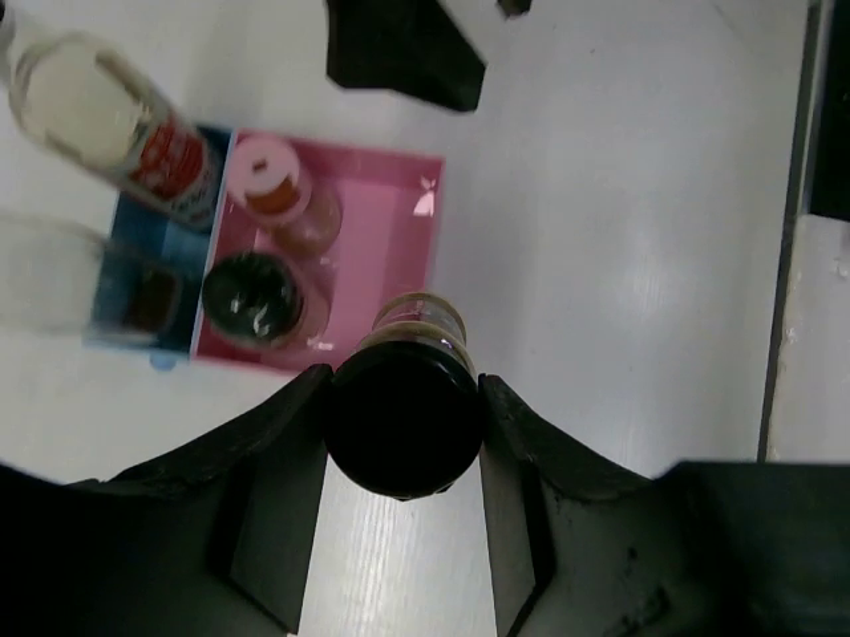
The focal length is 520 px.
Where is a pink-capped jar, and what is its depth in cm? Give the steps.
Position in the image: (270, 182)
Opposite edges: (257, 221), (308, 171)
Size in pixels = √((308 − 257)² + (221 − 171)²) = 71 px
Physical size ≈ 4.5 cm
Depth = focal length × physical size / size in pixels = 520 × 4.5 / 71 = 33.0 cm
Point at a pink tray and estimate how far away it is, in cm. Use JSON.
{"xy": [388, 191], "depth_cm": 42.9}
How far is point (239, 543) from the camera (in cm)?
7.6
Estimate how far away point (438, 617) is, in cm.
39.9
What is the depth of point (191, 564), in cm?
6.2
